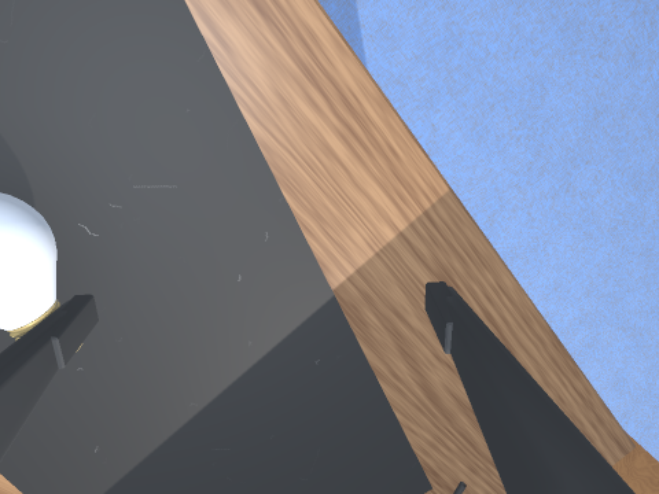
what depth is point (409,100) at
Options: 494 millimeters | 344 millimeters | 1017 millimeters | 709 millimeters
Answer: 1017 millimeters
what depth is point (188,251) at
Options: 604 millimeters | 281 millimeters
Answer: 281 millimeters
what depth is point (76,303) at
Options: 142 millimeters | 73 millimeters | 279 millimeters
Answer: 142 millimeters
what depth is point (63,262) at
Options: 541 millimeters | 266 millimeters | 1102 millimeters | 2245 millimeters
Answer: 266 millimeters
what depth is point (67,246) at
Options: 55 millimeters | 575 millimeters | 263 millimeters | 120 millimeters
Answer: 263 millimeters
what depth is point (456,37) at
Options: 4460 millimeters | 993 millimeters | 2105 millimeters | 469 millimeters
Answer: 993 millimeters
Please verify whether the lens is less than 3000 millimeters from point (586,292).
Options: No | Yes
Answer: Yes
